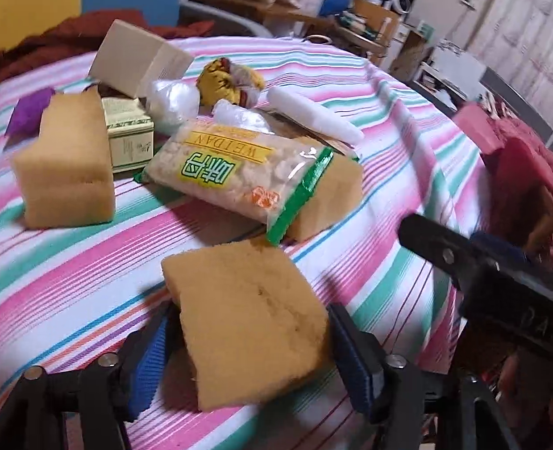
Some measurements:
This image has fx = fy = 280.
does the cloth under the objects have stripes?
yes, it does
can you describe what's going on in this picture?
a black gripper with blue pads is positioned around a tan, block-like object on a striped cloth. behind it there's a pile of small items, including a snack packet, some boxy objects and a few wrapped pieces. the background is a cluttered room with some reddish fabric off to the right.
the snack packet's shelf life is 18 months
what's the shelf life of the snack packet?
18 months
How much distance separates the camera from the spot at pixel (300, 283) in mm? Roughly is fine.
Looks like 116 millimetres.
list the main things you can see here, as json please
["tan blocks", "snack packet", "small pale green box", "greyish-beige box", "shiny white wrapped pieces", "gold and brown wrapped piece", "white cylindrical object", "purple object", "striped cloth", "black and blue gripper"]
